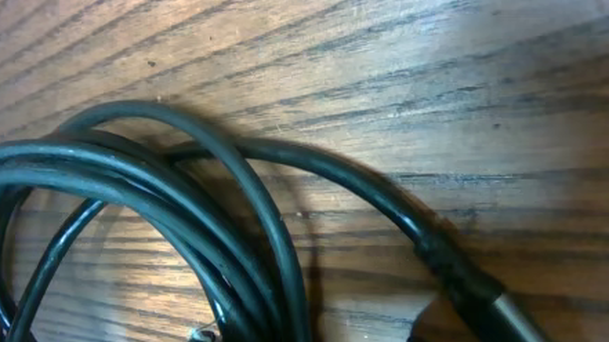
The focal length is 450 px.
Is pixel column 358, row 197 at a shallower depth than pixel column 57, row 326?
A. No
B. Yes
B
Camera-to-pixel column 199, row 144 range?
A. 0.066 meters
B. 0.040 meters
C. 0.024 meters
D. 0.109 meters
D
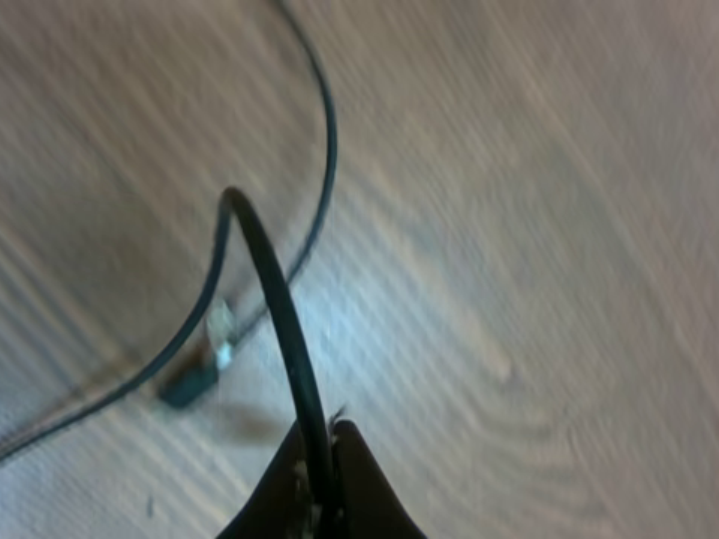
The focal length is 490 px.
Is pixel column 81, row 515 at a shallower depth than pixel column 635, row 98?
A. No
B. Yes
B
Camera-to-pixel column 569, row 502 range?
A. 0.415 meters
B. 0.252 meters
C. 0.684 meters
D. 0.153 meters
B
